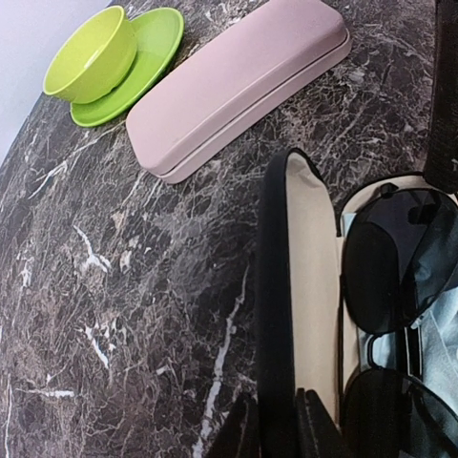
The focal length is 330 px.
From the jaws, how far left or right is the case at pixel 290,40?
Right by 0.4 inches
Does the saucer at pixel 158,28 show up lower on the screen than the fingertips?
Nope
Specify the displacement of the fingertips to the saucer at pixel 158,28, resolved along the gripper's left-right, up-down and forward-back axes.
Left by 4.7 inches, then up by 6.4 inches, then forward by 10.8 inches
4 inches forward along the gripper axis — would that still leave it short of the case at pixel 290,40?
Yep
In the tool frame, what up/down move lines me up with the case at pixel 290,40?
Up by 4.8 inches
